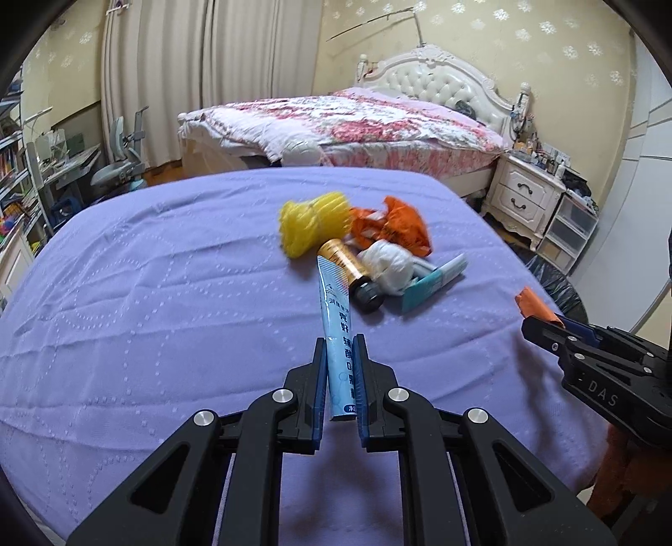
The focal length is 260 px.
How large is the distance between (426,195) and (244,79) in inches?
112.62

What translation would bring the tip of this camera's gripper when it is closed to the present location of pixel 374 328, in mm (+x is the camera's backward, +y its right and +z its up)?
(-55, 25, 1)

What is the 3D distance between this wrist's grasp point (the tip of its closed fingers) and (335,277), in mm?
39

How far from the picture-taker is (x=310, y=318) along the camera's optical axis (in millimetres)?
187

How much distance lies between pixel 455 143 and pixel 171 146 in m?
2.61

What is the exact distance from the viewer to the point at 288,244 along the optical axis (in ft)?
0.73

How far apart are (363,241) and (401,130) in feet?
2.61

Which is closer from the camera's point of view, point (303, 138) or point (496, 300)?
point (496, 300)

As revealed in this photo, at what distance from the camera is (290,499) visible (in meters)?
0.10

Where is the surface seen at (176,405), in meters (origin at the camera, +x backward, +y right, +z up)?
(-0.125, -0.103, -0.078)

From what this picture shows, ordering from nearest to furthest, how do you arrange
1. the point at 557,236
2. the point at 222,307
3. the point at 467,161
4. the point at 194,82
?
1. the point at 222,307
2. the point at 467,161
3. the point at 557,236
4. the point at 194,82

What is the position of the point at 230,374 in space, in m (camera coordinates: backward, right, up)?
(-0.148, -0.070, -0.060)

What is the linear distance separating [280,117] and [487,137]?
4.173 feet

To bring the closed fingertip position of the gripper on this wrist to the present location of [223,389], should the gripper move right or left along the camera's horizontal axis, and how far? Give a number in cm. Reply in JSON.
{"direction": "left", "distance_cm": 7.3}

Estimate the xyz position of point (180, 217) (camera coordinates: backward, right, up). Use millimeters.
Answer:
(-278, -205, 83)

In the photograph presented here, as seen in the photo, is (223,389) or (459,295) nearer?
(223,389)

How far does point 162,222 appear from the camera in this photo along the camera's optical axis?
10.56 inches

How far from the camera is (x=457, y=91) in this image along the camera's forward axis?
1614mm

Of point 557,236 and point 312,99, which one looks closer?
point 557,236

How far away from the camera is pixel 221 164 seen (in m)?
0.97

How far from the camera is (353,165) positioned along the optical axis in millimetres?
691

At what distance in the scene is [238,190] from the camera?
0.33 metres

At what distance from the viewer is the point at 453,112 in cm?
147.4

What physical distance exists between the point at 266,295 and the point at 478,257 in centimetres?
22.8

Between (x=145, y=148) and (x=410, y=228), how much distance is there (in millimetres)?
2872

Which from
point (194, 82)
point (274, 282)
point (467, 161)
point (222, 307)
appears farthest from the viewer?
point (194, 82)

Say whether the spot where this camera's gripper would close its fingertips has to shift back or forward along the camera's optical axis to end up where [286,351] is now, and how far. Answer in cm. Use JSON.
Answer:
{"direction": "forward", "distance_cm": 3.5}
